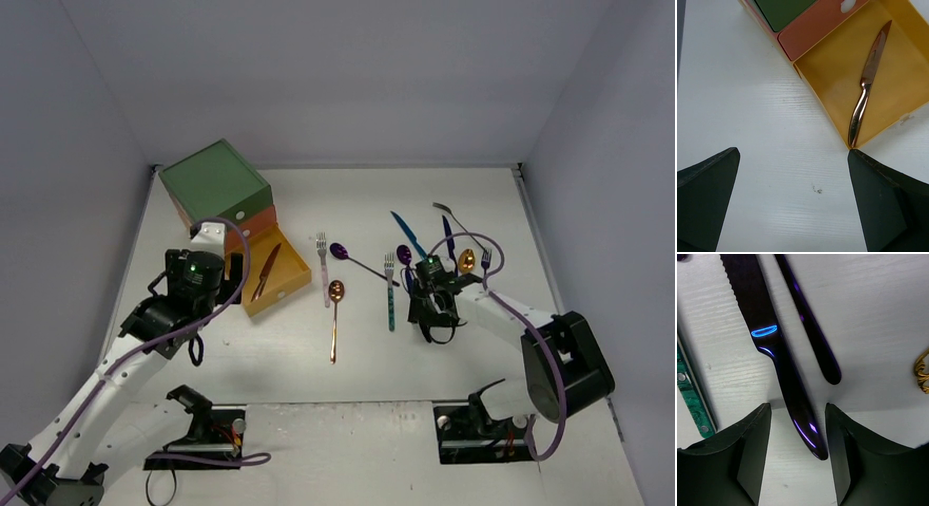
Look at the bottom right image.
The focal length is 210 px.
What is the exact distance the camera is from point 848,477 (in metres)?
0.077

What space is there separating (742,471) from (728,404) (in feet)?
0.274

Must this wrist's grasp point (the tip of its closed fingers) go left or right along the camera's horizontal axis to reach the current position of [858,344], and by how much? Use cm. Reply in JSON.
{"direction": "right", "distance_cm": 3.8}

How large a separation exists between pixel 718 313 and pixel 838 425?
95mm

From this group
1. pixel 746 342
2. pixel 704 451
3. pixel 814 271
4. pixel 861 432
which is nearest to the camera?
pixel 704 451

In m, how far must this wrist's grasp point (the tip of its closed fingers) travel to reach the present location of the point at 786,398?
0.011

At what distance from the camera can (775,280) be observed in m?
0.113

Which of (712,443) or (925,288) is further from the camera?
(925,288)

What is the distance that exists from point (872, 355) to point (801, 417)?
0.213ft

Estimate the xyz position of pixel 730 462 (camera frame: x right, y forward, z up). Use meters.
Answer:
(-0.023, 0.066, -0.027)

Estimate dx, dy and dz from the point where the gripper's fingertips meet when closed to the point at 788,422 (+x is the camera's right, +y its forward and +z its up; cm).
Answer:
(-0.6, 0.9, -1.3)

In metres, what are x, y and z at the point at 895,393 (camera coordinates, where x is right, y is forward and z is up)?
(0.063, 0.142, -0.009)

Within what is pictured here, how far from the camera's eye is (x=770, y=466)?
0.599 ft

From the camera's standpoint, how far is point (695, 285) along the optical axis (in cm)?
11.6

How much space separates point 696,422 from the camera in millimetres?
153

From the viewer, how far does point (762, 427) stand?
0.117 meters

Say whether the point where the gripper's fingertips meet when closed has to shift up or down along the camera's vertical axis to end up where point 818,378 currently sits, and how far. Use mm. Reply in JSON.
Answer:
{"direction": "up", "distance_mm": 21}

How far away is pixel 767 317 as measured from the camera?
120mm

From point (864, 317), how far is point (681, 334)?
11.4 cm

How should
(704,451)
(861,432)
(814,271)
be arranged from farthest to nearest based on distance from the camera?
(814,271)
(861,432)
(704,451)

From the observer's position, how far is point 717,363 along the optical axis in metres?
0.138

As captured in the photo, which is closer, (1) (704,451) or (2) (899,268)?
(1) (704,451)

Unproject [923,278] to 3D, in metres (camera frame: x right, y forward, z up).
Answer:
(0.063, 0.109, 0.053)

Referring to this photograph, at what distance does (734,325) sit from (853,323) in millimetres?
72

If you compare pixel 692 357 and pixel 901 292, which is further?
pixel 692 357

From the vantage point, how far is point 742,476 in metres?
0.079

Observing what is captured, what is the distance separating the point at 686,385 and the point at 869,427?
13.5 centimetres
